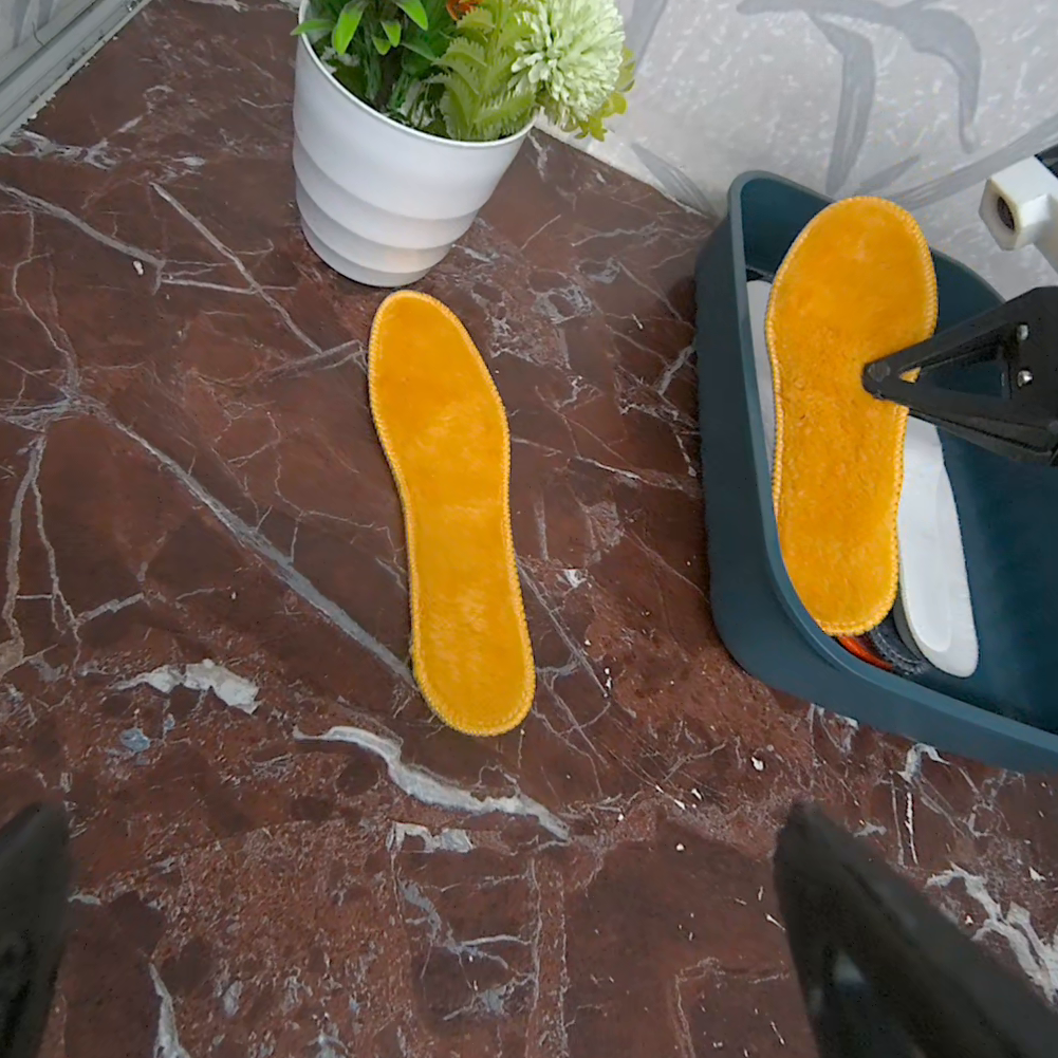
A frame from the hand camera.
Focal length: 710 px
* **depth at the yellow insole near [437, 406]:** 39.3 cm
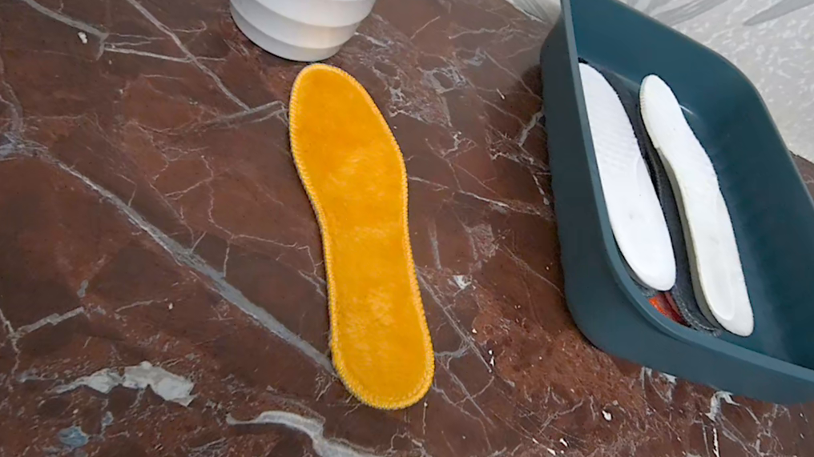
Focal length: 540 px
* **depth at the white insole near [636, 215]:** 39.1 cm
